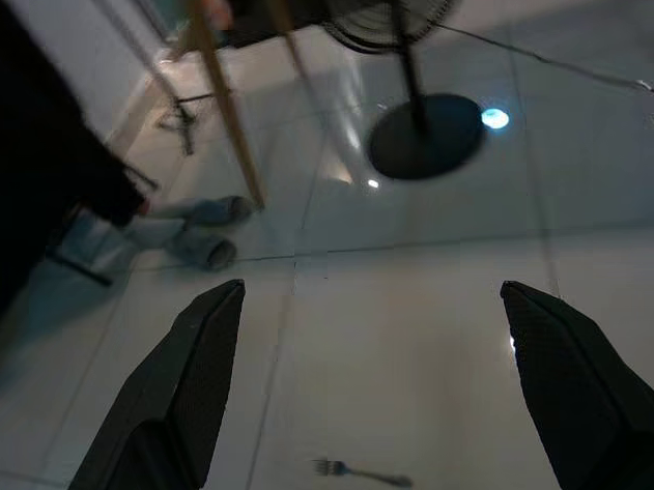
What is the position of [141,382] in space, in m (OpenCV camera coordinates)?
(-0.032, 0.024, 0.073)

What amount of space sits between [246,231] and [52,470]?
2.297 feet

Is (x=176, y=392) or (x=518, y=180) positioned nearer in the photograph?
(x=176, y=392)

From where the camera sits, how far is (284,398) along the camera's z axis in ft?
2.802

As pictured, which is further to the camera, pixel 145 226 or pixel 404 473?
pixel 145 226

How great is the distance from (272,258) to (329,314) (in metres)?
0.237

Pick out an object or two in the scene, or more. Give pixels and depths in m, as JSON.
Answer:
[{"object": "fork", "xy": [364, 473], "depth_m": 0.728}]

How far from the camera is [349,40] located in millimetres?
845

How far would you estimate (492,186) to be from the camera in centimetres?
94.6

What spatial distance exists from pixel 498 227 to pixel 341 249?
1.141 ft

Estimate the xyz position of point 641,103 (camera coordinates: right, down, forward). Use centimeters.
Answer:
(69.8, -31.6, 93.1)

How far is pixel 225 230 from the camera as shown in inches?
46.37

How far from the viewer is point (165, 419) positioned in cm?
6.7

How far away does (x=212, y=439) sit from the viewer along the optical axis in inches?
3.30

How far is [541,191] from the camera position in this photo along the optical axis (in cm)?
90.2

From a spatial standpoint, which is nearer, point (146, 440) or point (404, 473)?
point (146, 440)

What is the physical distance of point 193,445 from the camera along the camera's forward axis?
2.93 inches

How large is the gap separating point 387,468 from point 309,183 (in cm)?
72.7
